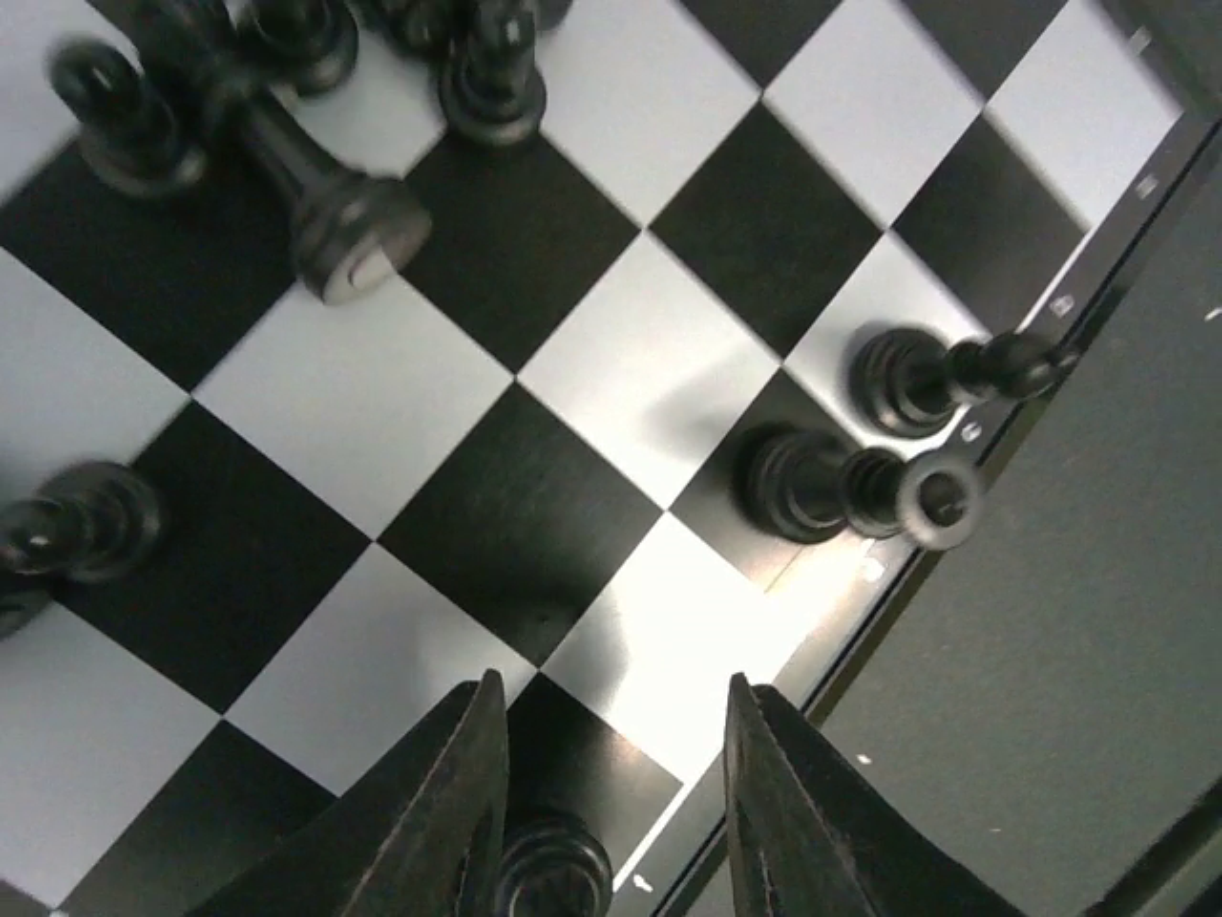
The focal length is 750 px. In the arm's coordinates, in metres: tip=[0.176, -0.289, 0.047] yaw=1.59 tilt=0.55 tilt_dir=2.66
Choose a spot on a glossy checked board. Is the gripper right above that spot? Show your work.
Glossy checked board: at (451, 476)
Spot straight below the gripper: (581, 680)
Offset right in the image ≈ -0.019 m
Offset up in the image ≈ 0.031 m
Image right, in the arm's axes = (cos(yaw), sin(yaw)) = (cos(1.59), sin(1.59)) = (-0.019, 1.000)
Image up, in the arm's axes = (-sin(yaw), cos(yaw)) = (-1.000, -0.019)
Move = offset right × image right + offset up × image up = -0.019 × (-0.019, 1.000) + 0.031 × (-1.000, -0.019) = (-0.031, -0.020) m
New position = tip + move = (0.176, -0.289) + (-0.031, -0.020) = (0.145, -0.309) m
Distance to move = √((-0.031)² + (-0.020)²) = 0.037 m
Lined up (within 0.02 m)? 0.037 ≥ 0.02, so no
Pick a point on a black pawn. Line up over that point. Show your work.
Black pawn: at (812, 488)
Spot straight below the gripper: (581, 680)
Offset right in the image ≈ 0.033 m
Offset up in the image ≈ 0.029 m
Image right, in the arm's axes = (cos(yaw), sin(yaw)) = (cos(1.59), sin(1.59)) = (-0.019, 1.000)
Image up, in the arm's axes = (-sin(yaw), cos(yaw)) = (-1.000, -0.019)
Move = offset right × image right + offset up × image up = 0.033 × (-0.019, 1.000) + 0.029 × (-1.000, -0.019) = (-0.030, 0.032) m
New position = tip + move = (0.176, -0.289) + (-0.030, 0.032) = (0.146, -0.257) m
Distance to move = √((-0.030)² + 0.032²) = 0.044 m
Lined up already (within 0.02 m)? 0.044 ≥ 0.02, so no
